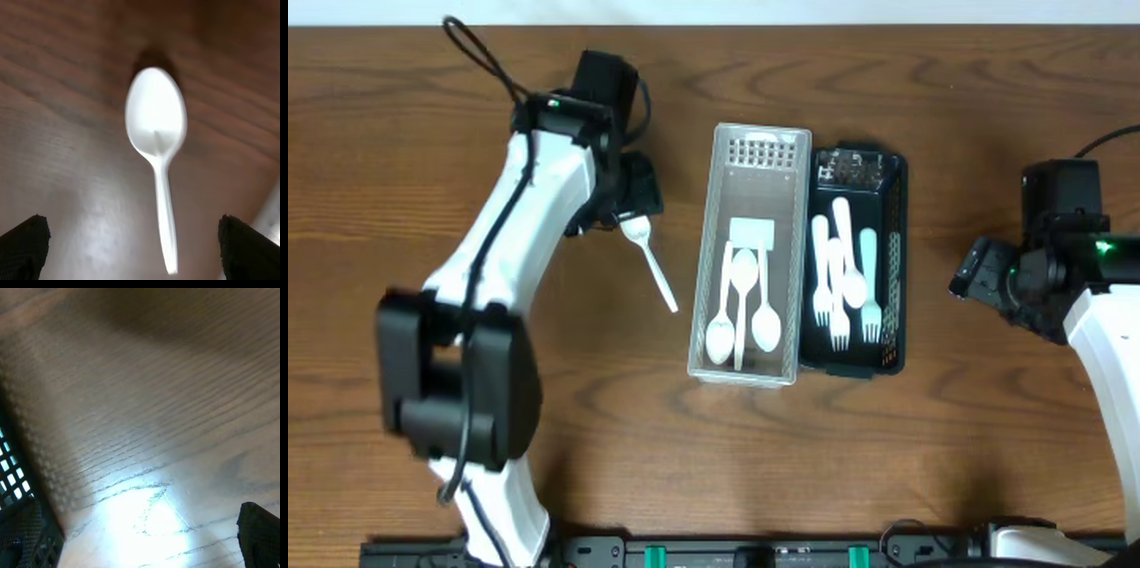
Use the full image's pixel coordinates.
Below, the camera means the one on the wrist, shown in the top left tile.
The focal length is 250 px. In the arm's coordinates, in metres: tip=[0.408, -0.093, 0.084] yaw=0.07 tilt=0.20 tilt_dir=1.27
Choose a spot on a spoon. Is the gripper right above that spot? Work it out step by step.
Spoon: pixel (158, 148)
Spot straight below the gripper: (120, 154)
Error right in the image ≈ 0.025 m
Error up in the image ≈ 0.007 m
Image right, in the arm's axes = (cos(yaw), sin(yaw)) = (cos(0.07), sin(0.07)) = (0.998, 0.070)
Image up, in the arm's axes = (-sin(yaw), cos(yaw)) = (-0.070, 0.998)
Move = error right × image right + error up × image up = 0.025 × (0.998, 0.070) + 0.007 × (-0.070, 0.998) = (0.024, 0.009) m
New position = tip + move = (0.408, -0.093) + (0.024, 0.009) = (0.432, -0.084) m
Distance to move = √(0.024² + 0.009²) = 0.026 m
Lined up (within 0.02 m)? 0.026 ≥ 0.02, so no
